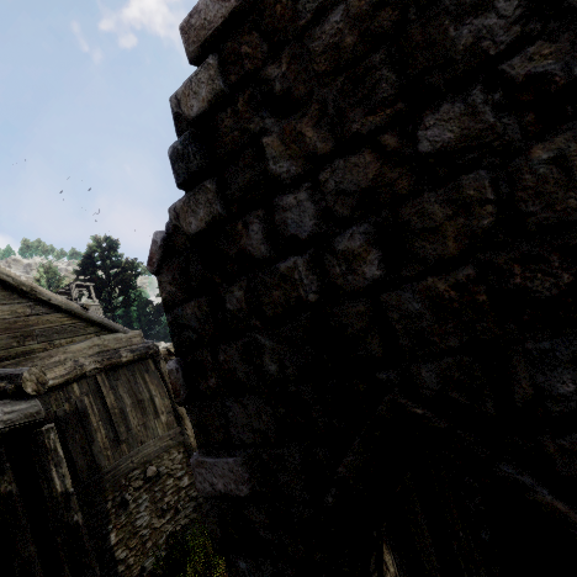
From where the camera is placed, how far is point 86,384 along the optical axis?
8522mm

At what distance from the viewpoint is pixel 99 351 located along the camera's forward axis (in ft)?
29.9

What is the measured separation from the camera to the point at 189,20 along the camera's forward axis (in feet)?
9.99

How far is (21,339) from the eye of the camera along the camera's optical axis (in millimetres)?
7672

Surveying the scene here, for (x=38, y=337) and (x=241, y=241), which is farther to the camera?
(x=38, y=337)

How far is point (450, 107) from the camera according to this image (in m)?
2.06

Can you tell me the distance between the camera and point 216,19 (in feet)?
9.48

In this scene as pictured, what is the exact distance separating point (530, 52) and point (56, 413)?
9.05 meters

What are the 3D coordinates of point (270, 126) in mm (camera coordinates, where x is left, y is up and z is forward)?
(135, 1079, 2704)

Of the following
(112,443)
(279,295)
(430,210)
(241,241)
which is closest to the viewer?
(430,210)

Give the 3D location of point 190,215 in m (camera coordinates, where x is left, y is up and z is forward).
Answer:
(0.80, 0.58, 3.12)

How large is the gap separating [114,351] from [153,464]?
2982 millimetres

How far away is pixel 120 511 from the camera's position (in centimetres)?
819

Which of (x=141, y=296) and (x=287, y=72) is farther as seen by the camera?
(x=141, y=296)

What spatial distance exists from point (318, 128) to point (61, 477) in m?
5.87

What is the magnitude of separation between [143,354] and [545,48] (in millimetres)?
10125

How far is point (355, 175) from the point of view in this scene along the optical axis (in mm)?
2362

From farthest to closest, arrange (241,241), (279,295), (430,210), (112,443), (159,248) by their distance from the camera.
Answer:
(112,443), (159,248), (241,241), (279,295), (430,210)

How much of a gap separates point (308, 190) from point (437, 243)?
856 mm

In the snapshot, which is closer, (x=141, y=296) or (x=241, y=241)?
(x=241, y=241)

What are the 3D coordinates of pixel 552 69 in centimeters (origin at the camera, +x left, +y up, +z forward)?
(-109, 91, 183)

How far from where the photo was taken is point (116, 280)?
4707 centimetres

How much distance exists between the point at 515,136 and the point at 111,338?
9.68 meters
